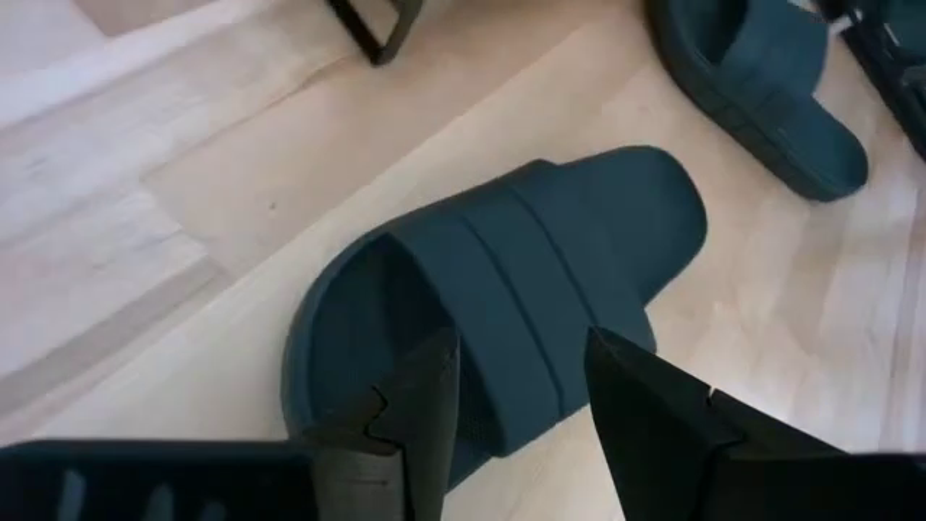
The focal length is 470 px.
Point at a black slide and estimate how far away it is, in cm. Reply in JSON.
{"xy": [538, 258], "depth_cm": 16.5}
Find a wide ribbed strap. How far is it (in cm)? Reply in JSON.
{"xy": [770, 70], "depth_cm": 32.3}
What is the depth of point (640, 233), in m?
0.24
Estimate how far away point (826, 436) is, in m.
0.34
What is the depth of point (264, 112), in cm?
18.4
